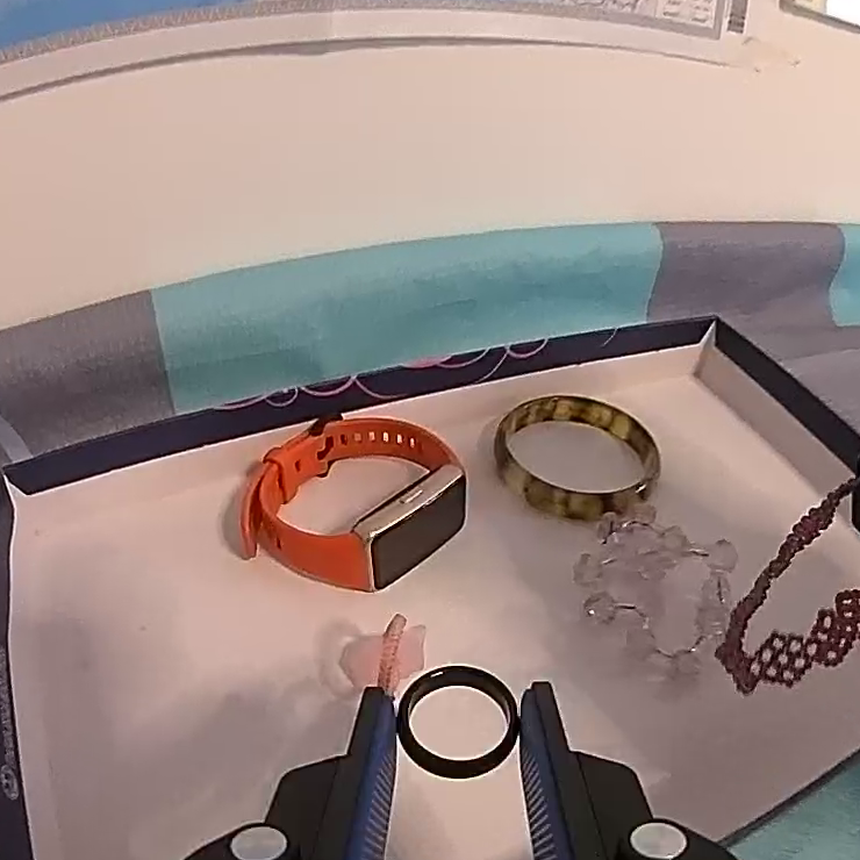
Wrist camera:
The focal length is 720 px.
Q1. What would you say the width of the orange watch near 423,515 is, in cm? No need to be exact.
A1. 7 centimetres.

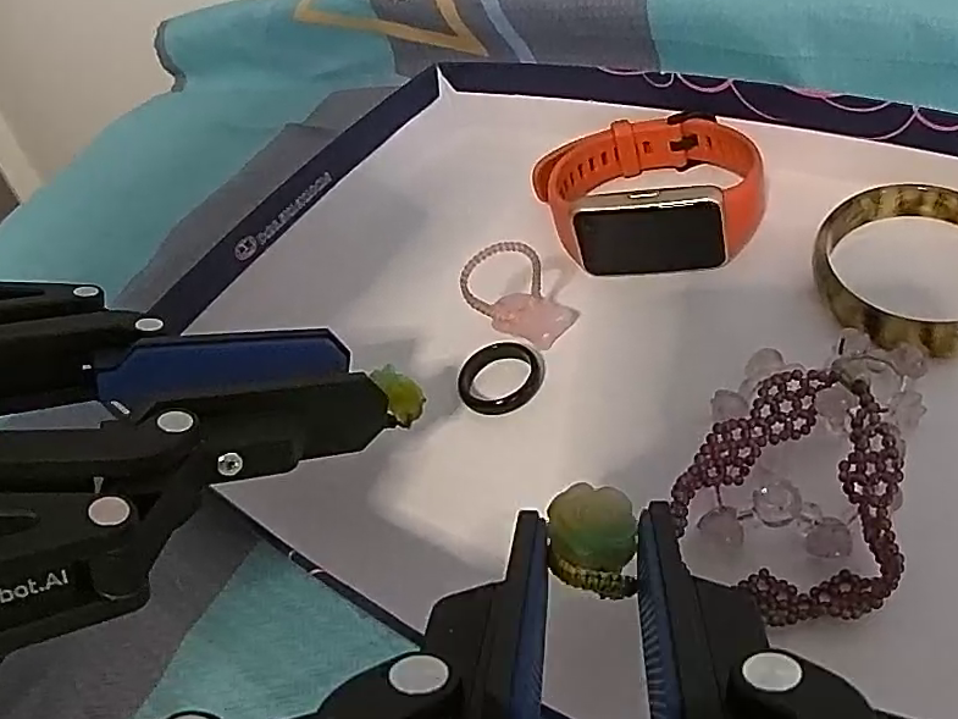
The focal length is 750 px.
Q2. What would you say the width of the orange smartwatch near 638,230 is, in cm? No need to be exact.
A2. 6 centimetres.

